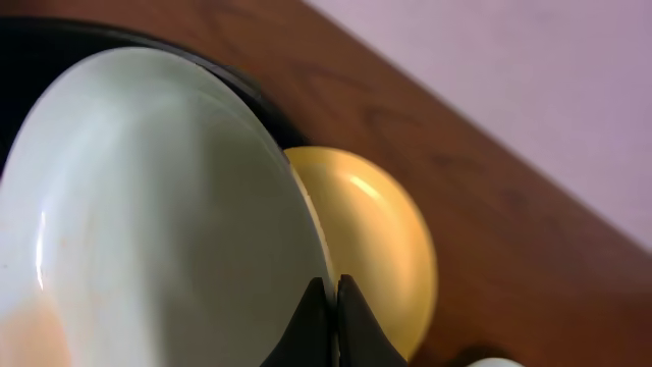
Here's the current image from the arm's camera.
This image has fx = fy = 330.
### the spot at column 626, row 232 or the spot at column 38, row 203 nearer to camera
The spot at column 38, row 203 is closer.

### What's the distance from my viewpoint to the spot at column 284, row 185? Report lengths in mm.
Close to 108 millimeters.

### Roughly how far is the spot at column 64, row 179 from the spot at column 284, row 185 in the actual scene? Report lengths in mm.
About 106 millimeters, straight-line.

